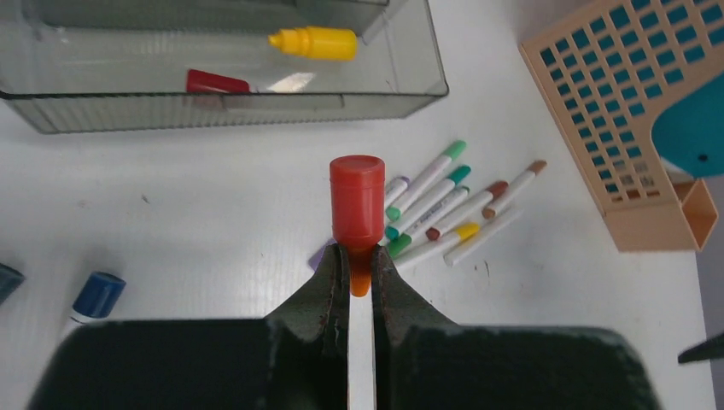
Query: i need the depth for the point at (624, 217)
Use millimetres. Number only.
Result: 483
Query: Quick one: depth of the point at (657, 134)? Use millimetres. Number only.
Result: 423
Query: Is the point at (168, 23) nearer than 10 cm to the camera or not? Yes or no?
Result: No
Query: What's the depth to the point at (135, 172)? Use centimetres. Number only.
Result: 25.3
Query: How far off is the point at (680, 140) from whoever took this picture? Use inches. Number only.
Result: 16.3
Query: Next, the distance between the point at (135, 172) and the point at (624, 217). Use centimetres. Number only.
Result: 55.1
